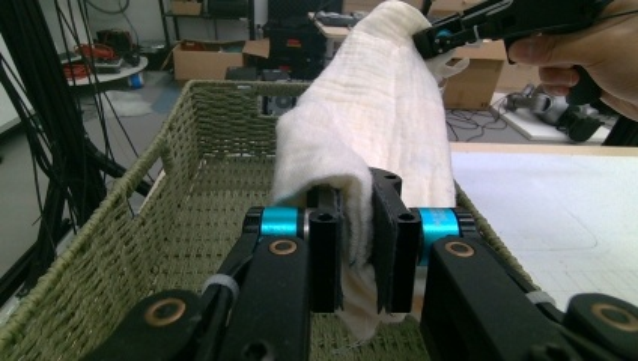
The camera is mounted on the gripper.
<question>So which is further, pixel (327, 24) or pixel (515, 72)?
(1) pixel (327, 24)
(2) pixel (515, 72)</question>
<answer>2</answer>
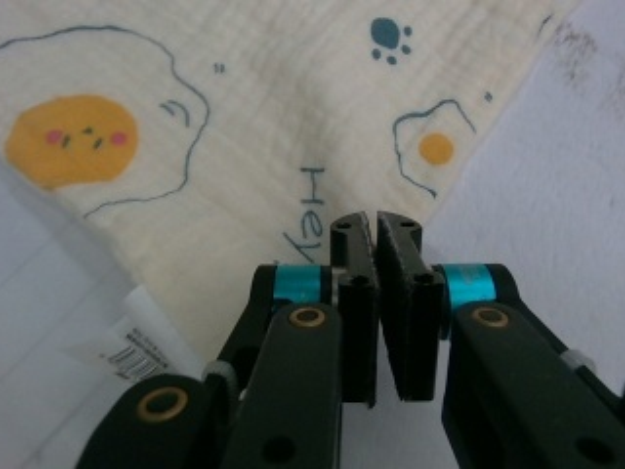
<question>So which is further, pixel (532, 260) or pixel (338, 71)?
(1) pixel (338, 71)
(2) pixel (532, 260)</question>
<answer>1</answer>
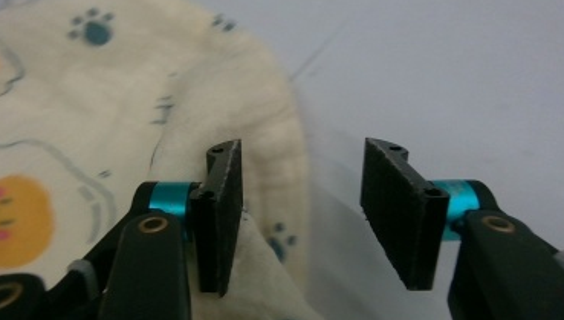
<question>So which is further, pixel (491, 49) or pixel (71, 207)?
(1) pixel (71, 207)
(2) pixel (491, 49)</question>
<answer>2</answer>
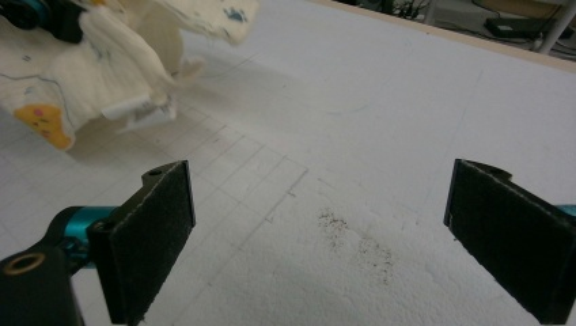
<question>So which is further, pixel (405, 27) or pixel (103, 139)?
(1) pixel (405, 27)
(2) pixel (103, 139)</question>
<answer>1</answer>
